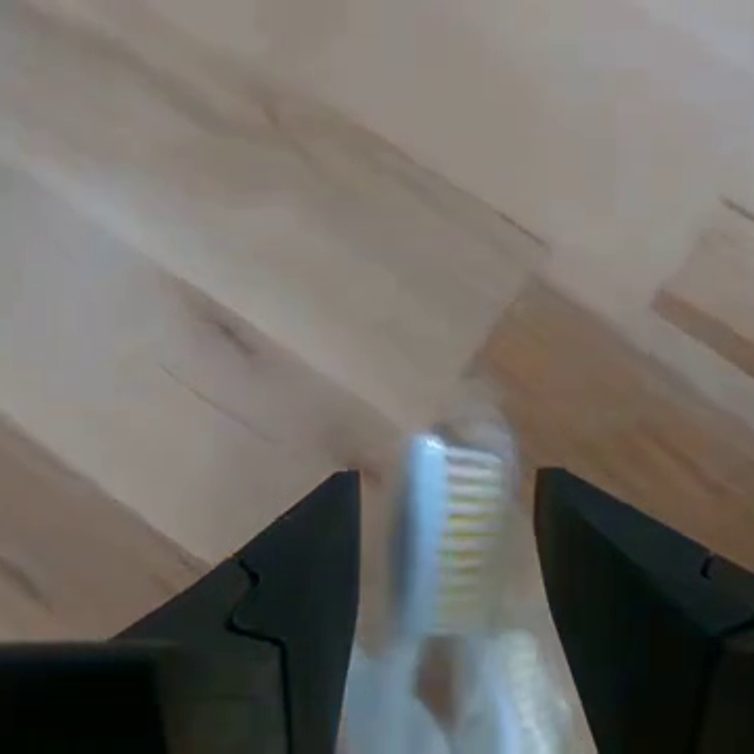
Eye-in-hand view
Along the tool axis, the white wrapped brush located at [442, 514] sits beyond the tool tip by 0.6 inches.
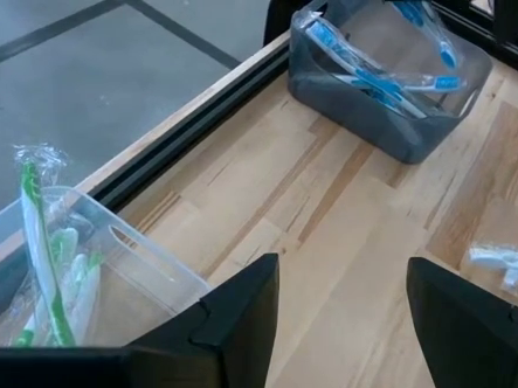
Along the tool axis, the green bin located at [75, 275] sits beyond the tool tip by 4.9 inches.
